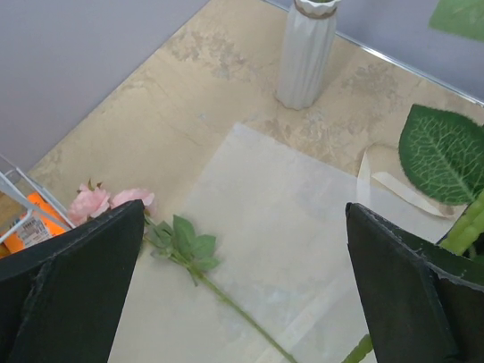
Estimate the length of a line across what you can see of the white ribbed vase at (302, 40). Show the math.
Real size ≈ 7.1 cm
Endpoints: (285, 37), (330, 45)
Size in the image = sqrt((330 - 285)^2 + (45 - 37)^2) = 46 px
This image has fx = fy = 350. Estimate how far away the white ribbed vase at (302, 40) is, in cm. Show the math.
Depth = focal length * real size / size in the image = 350 * 7.1 / 46 = 54.0 cm
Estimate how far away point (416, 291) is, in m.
0.082
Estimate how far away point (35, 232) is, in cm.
48.6
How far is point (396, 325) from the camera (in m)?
0.094
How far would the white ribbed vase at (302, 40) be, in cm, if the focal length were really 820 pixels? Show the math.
Depth = focal length * real size / size in the image = 820 * 7.1 / 46 = 126.6 cm
